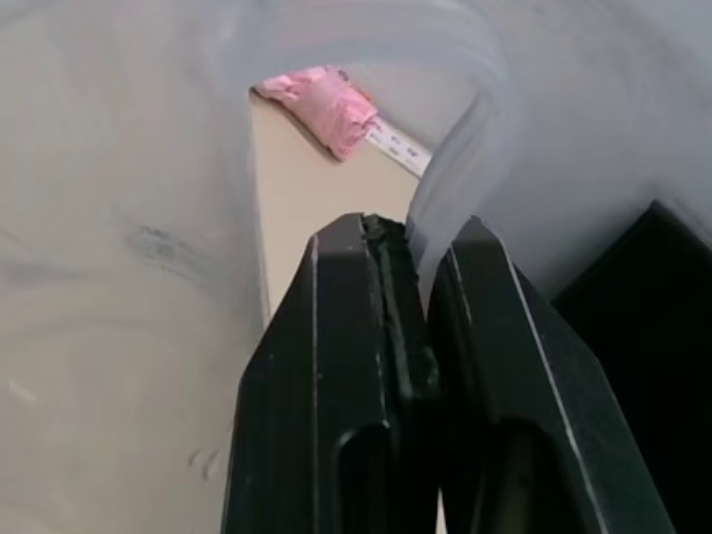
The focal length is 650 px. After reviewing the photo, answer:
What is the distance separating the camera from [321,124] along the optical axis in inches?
22.91

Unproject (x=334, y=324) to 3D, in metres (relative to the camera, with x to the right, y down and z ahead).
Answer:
(-0.002, 0.006, 0.064)

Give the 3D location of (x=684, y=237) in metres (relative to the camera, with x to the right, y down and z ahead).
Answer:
(0.449, -0.041, 0.876)

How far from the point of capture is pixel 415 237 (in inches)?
2.92

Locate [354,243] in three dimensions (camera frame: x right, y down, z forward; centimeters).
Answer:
(0.0, -0.3, 7.4)

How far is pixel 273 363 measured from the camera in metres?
0.06

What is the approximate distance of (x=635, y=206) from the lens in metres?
0.88

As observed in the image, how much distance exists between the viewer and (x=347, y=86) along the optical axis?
58.7 centimetres

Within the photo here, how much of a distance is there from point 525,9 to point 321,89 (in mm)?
309

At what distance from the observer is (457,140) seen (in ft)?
0.26

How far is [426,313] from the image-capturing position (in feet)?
0.23

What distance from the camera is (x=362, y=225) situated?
0.08 meters

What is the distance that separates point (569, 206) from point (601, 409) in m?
0.88

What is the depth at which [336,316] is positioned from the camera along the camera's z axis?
0.213ft
